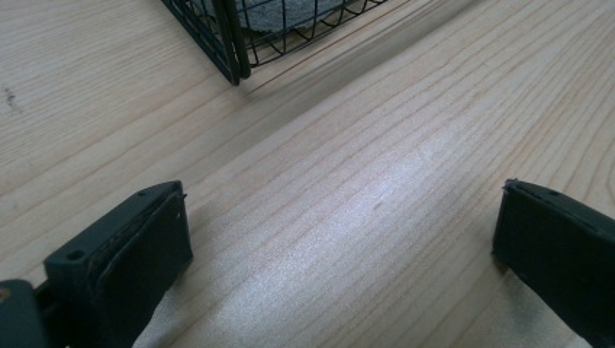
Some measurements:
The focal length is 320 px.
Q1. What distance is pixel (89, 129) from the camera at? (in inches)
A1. Somewhere near 4.6in.

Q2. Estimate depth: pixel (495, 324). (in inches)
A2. Pixel (495, 324) sits about 3.4in away.

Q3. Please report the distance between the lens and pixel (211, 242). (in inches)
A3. It's roughly 3.9in from the lens.

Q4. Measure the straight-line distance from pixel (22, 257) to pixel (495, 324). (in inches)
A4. My estimate is 5.6in.

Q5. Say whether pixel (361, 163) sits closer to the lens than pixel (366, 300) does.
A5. no

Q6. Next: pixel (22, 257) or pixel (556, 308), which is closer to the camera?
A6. Pixel (556, 308), by the look of it.

